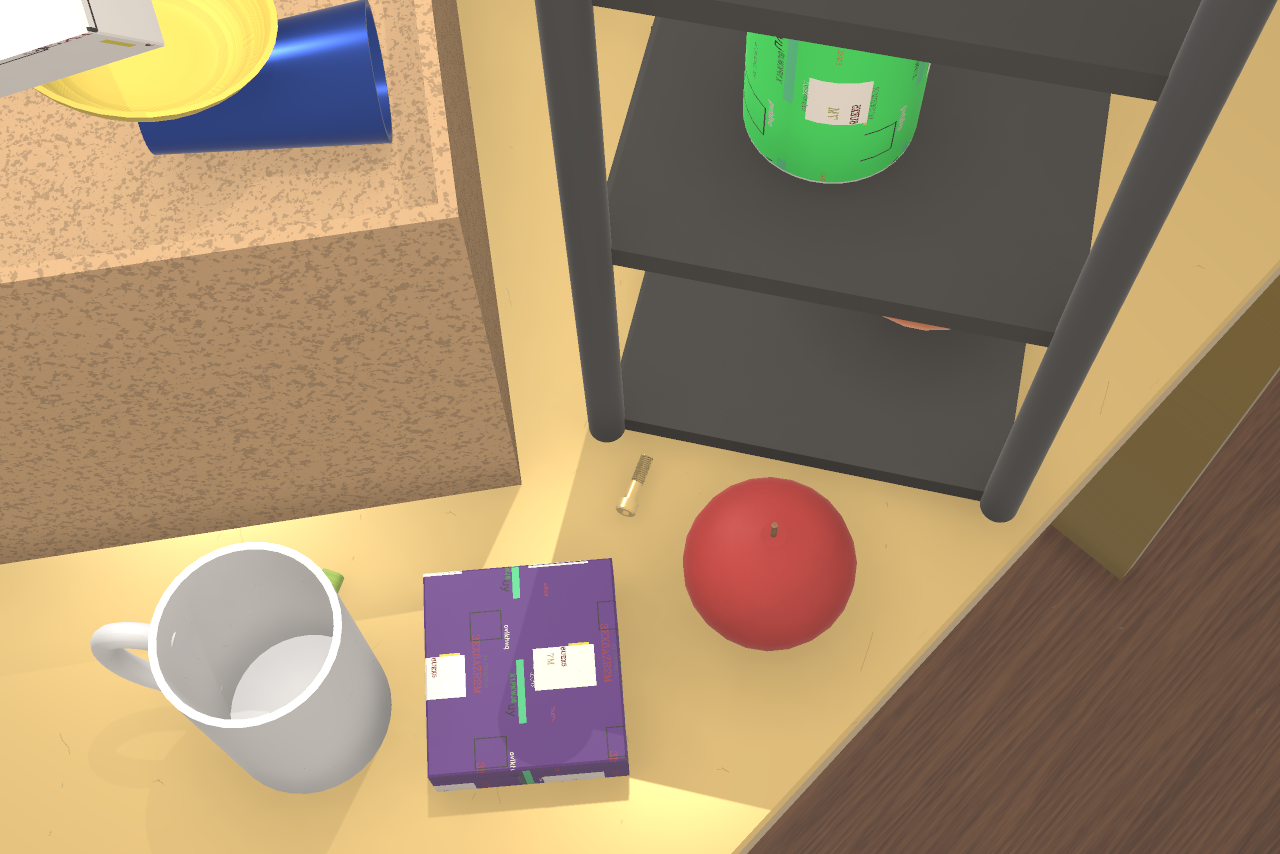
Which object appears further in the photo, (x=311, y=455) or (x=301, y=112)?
(x=301, y=112)

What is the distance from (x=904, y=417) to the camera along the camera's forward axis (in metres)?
0.704

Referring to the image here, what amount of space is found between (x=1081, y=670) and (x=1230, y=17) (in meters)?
1.268

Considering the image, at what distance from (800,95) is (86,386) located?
276mm

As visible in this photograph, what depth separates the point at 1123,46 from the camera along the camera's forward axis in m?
0.431

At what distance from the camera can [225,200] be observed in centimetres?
77.3

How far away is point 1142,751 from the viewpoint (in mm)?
1538

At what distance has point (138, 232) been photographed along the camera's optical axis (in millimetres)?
766

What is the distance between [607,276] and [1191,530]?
3.975ft

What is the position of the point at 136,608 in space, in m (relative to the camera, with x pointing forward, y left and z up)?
(0.686, 0.220, -0.079)

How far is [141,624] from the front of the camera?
58.6 centimetres

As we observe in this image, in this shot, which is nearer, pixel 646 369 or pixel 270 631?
pixel 270 631

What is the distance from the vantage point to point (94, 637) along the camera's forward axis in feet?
1.945

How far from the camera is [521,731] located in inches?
24.80

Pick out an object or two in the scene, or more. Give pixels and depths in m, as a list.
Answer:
- bolt (634,488): 0.696 m
- mug (257,662): 0.670 m

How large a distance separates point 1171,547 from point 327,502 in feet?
3.824

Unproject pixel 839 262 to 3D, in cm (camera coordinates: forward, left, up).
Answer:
(57.2, -7.3, 6.0)

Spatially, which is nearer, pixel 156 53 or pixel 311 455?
pixel 311 455
